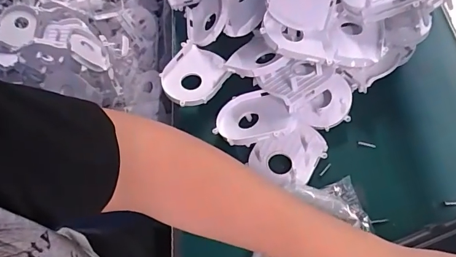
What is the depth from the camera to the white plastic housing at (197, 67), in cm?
44.0
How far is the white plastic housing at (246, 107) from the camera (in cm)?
39.7
